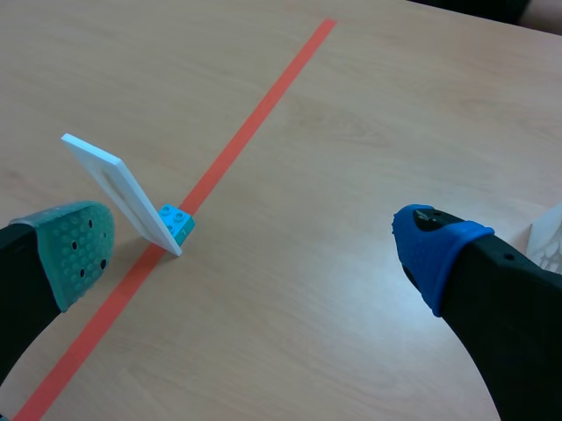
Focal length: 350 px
camera-to-card near (123, 189) distance:
25.7cm
direct distance the card near (123, 189)–the point at (515, 330):
25.6cm
farther target (the point at (49, 273), the point at (42, 85)):
The point at (42, 85)
